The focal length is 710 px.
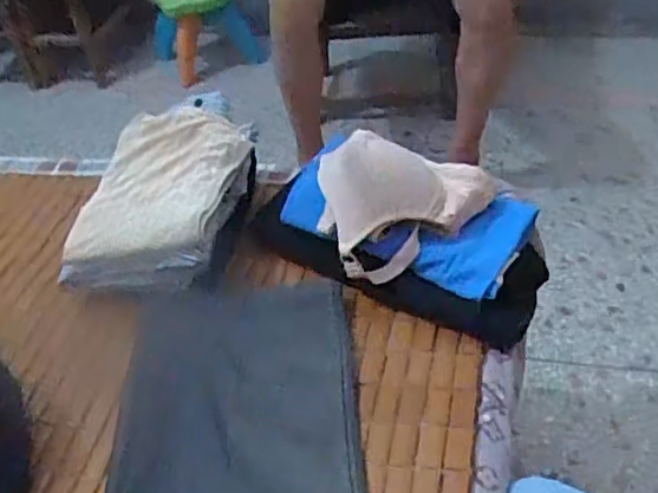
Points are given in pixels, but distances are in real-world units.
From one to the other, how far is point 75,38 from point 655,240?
1.644 meters

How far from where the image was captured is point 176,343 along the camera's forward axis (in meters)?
0.683

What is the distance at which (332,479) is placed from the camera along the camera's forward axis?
0.571m

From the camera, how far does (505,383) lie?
0.623 meters

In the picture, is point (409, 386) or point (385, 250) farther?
point (385, 250)

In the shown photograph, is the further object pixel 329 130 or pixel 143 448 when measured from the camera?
pixel 329 130

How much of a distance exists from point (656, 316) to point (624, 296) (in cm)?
6.4

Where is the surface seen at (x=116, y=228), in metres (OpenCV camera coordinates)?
(-0.215, -0.018, 0.724)

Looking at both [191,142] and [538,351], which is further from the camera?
[538,351]

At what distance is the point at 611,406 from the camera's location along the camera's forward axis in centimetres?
113.8

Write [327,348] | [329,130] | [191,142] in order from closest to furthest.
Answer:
[327,348] < [191,142] < [329,130]

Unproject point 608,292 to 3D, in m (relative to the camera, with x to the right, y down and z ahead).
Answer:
(0.509, 0.084, 1.296)

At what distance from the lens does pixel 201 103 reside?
0.841m

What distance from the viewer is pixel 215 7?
2.036 meters

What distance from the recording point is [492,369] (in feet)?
2.088

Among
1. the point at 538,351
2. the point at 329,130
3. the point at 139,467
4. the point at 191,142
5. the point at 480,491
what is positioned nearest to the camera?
the point at 480,491

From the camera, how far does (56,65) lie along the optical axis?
7.060 feet

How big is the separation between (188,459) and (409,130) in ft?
5.027

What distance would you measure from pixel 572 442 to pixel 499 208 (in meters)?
0.525

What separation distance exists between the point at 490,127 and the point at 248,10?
37.99 inches

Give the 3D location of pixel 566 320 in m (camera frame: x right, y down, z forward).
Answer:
(0.419, 0.131, 1.261)

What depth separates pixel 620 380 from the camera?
3.845 feet

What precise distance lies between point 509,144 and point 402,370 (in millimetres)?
1083
